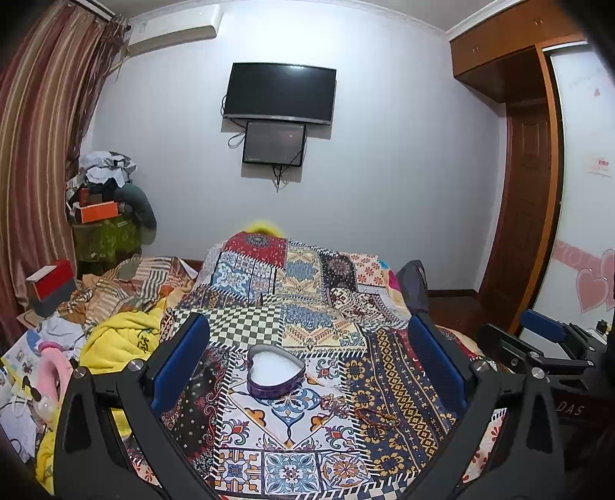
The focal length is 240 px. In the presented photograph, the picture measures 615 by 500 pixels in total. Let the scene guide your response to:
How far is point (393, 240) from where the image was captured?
1.758m

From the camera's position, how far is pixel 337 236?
5.634 ft

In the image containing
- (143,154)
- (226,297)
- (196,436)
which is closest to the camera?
(196,436)

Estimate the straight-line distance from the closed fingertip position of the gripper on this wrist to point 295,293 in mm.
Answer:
659

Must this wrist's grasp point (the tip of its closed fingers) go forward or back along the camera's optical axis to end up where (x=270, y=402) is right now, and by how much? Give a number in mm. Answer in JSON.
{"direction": "forward", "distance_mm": 169}

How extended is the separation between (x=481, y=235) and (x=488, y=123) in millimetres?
1099

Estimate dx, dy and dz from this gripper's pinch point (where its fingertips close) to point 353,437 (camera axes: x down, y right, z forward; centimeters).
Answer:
(23.4, 6.4, 12.0)

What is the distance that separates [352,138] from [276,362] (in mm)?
1526

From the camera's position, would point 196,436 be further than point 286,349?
No

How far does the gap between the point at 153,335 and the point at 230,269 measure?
14.02 inches

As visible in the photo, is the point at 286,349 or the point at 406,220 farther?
the point at 406,220

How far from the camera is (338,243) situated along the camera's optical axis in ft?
5.695

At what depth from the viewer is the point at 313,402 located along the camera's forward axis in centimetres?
31.4

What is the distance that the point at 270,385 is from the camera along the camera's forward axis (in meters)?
0.319

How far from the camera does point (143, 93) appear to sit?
122.7cm

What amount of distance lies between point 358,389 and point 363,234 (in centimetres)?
145.1

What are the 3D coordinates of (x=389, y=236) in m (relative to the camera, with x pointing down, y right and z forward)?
(-0.087, 0.620, 1.745)

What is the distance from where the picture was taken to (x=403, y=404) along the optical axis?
1.029ft

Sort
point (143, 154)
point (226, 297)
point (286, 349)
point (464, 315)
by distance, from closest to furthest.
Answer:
1. point (286, 349)
2. point (226, 297)
3. point (143, 154)
4. point (464, 315)

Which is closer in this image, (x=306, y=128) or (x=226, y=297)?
(x=226, y=297)

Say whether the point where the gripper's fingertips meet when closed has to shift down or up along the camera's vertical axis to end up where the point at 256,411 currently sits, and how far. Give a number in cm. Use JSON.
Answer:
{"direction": "down", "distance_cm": 19.9}

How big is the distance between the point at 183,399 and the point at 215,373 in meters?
0.077

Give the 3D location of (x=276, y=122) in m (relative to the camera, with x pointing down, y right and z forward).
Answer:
(-0.818, -0.209, 1.379)

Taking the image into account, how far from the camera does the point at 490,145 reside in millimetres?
1556

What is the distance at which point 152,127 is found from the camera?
133.3 centimetres

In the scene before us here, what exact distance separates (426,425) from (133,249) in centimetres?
193.1

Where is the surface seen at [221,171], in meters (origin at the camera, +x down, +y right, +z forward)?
(-0.532, -0.606, 1.503)
